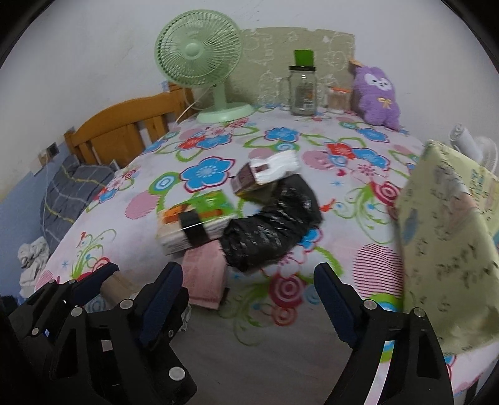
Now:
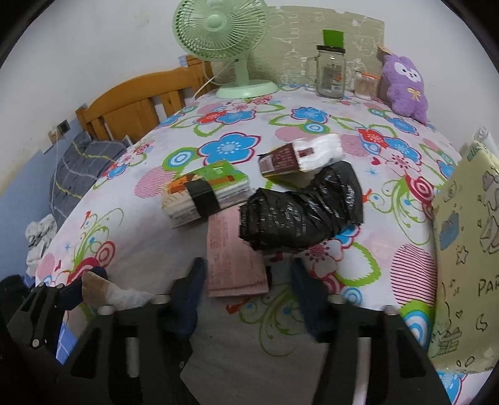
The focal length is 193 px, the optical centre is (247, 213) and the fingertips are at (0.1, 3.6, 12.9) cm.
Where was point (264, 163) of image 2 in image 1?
[234, 182]
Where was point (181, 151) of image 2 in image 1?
[165, 176]
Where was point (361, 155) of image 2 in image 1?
[327, 169]
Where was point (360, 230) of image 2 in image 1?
[323, 235]
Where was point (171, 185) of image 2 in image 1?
[167, 214]
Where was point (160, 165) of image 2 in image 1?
[147, 189]
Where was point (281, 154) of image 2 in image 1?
[243, 172]
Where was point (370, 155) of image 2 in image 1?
[336, 167]
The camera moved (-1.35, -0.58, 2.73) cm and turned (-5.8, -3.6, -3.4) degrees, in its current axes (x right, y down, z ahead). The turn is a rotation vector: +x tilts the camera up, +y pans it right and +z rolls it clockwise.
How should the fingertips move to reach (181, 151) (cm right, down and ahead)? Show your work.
In image 1: (165, 176)
Lens distortion: small
Without the rotation = (165, 176) rotated by (5.8, 3.6, 3.4) degrees = (180, 152)
Shift in x = 180 - 181 = -1 px, too small to triangulate
Depth ≈ 25.6 cm
Right of the camera ≈ -9.6 cm
Down from the camera ≈ -9.0 cm
Offset = (right, down, depth) - fingertips = (-9.6, -9.0, 25.6) - (0.1, 3.6, 12.9) = (-9.7, -12.6, 12.7) cm
Would closing now pinch that exact spot? no
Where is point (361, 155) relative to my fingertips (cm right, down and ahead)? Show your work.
In image 1: (327, 169)
Lens distortion: too large to triangulate
Depth ≈ 20.6 cm
Right of the camera ≈ 14.4 cm
Down from the camera ≈ -7.3 cm
Offset = (right, down, depth) - fingertips = (14.4, -7.3, 20.6) - (0.1, 3.6, 12.9) = (14.3, -10.9, 7.7) cm
Would closing now pinch that exact spot? no
